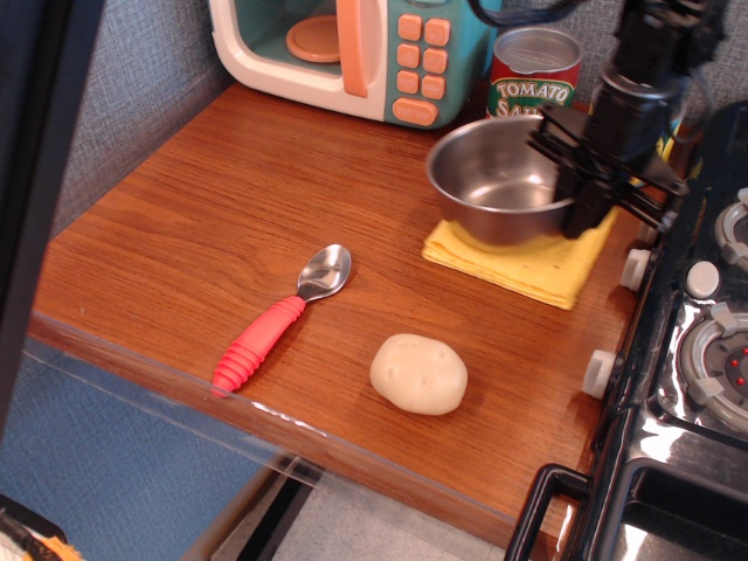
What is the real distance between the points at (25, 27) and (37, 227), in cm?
3.9
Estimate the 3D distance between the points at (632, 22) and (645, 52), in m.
0.02
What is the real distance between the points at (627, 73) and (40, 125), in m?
0.32
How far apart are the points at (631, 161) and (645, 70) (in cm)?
5.6
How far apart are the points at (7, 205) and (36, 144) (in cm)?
1.3
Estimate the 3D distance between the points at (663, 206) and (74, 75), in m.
0.35
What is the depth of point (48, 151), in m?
0.13
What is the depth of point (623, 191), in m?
0.41
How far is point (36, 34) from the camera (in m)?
0.12
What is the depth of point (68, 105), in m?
0.13
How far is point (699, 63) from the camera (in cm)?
36.8
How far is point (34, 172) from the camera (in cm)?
13.4
